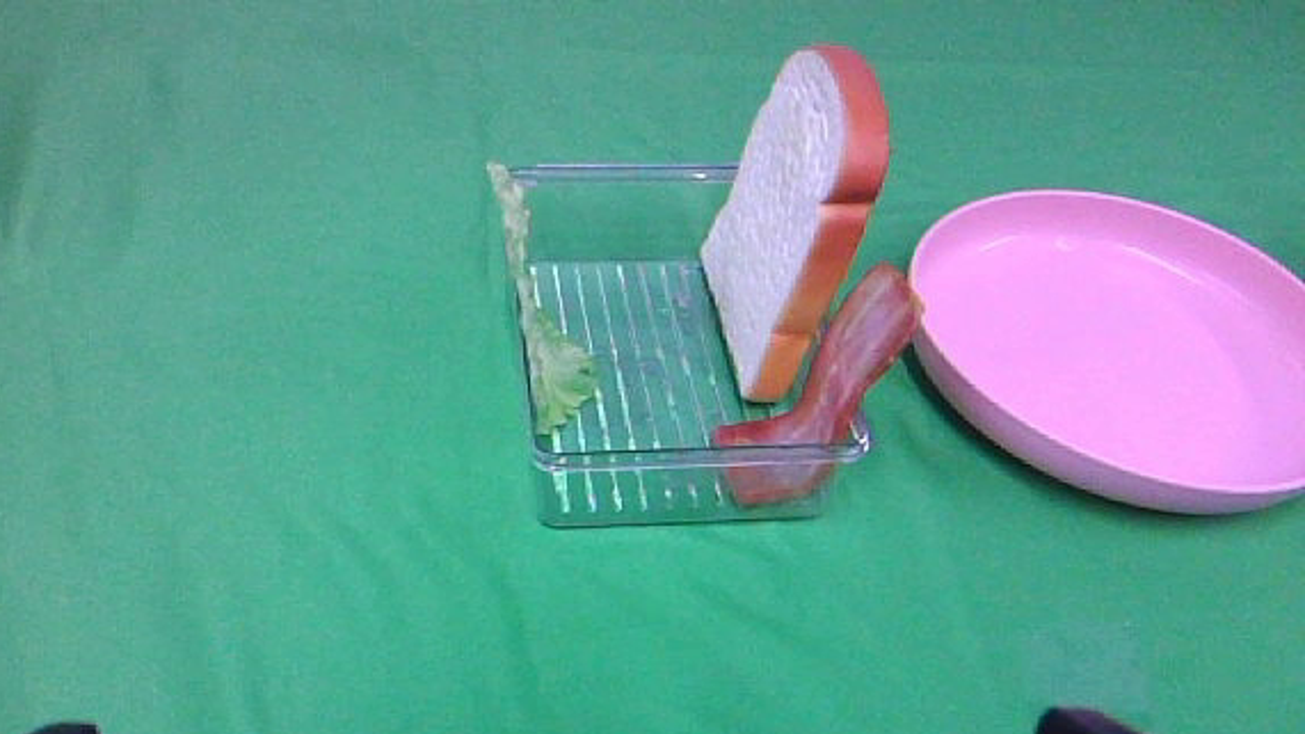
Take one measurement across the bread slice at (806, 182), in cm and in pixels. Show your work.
Real span ~ 13.7 cm
Endpoints: (732, 360), (859, 56)
Apparent span = sqrt((859 - 732)**2 + (360 - 56)**2) = 329 px
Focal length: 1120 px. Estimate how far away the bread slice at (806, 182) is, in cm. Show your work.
Depth = focal length * real span / apparent span = 1120 * 13.7 / 329 = 46.6 cm
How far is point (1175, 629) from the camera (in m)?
0.45
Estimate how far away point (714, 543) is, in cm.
46.4
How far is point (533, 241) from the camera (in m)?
0.57
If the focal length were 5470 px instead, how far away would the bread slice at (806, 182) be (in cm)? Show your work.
Depth = focal length * real span / apparent span = 5470 * 13.7 / 329 = 227.8 cm
